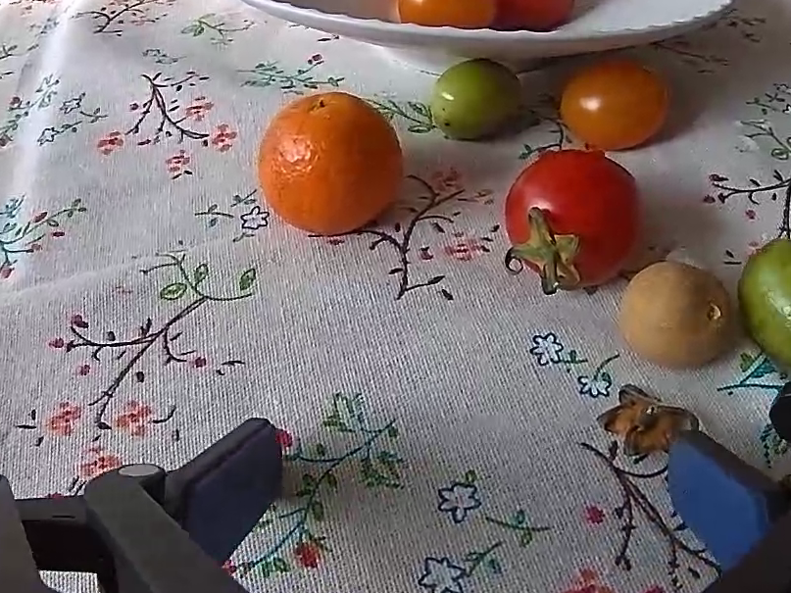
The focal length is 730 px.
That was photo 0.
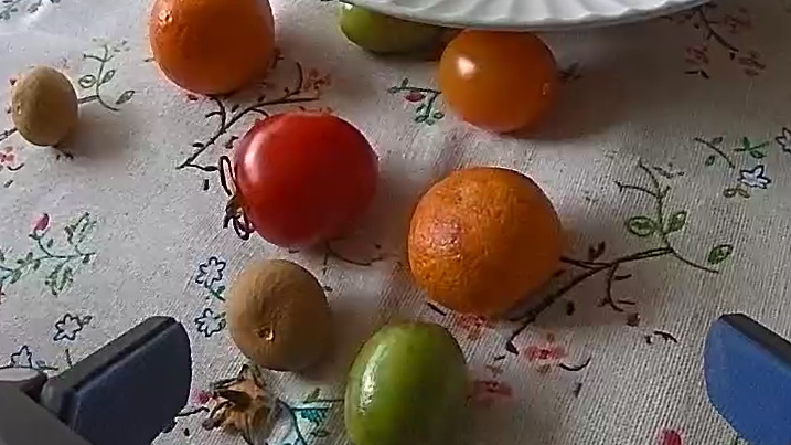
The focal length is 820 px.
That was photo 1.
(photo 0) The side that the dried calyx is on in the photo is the right.
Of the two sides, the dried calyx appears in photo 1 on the left.
